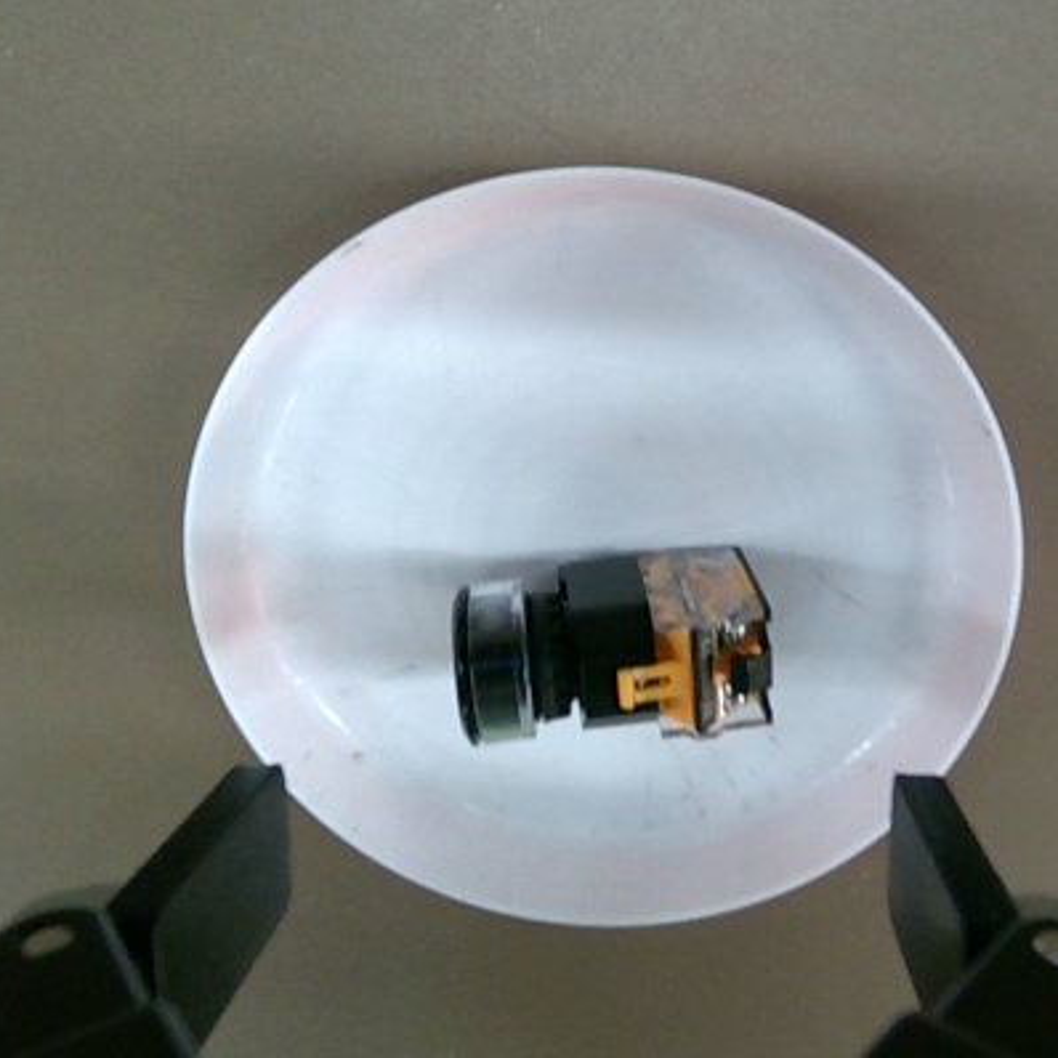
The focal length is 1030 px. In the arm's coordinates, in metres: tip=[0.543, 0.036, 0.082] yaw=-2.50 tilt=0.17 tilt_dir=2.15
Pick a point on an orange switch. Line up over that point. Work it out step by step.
Orange switch: pixel (607, 655)
Where the gripper would land: (613, 643)
Offset right in the picture ≈ 0.000 m
Offset up in the picture ≈ -0.002 m
Picture right, in the arm's axes = (cos(yaw), sin(yaw)) = (cos(-2.50), sin(-2.50)) = (-0.801, -0.598)
Picture up, in the arm's axes = (-sin(yaw), cos(yaw)) = (0.598, -0.801)
Move = offset right * picture right + offset up * picture up = 0.000 * (-0.801, -0.598) + (-0.002) * (0.598, -0.801) = (-0.001, 0.002) m
New position = tip + move = (0.543, 0.036) + (-0.001, 0.002) = (0.542, 0.038) m
Length of the move = sqrt((-0.001)^2 + 0.002^2) = 0.002 m
Lined up already (within 0.02 m)? 0.002 < 0.02, so yes
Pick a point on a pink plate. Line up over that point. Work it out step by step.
Pink plate: pixel (607, 315)
Where the gripper would land: (613, 643)
Offset right in the picture ≈ -0.001 m
Offset up in the picture ≈ 0.062 m
Picture right, in the arm's axes = (cos(yaw), sin(yaw)) = (cos(-2.50), sin(-2.50)) = (-0.801, -0.598)
Picture up, in the arm's axes = (-sin(yaw), cos(yaw)) = (0.598, -0.801)
Move = offset right * picture right + offset up * picture up = -0.001 * (-0.801, -0.598) + 0.062 * (0.598, -0.801) = (0.038, -0.049) m
New position = tip + move = (0.543, 0.036) + (0.038, -0.049) = (0.581, -0.013) m
Length of the move = sqrt(0.038^2 + (-0.049)^2) = 0.062 m
Lined up already (within 0.02 m)? 0.062 >= 0.02, so no
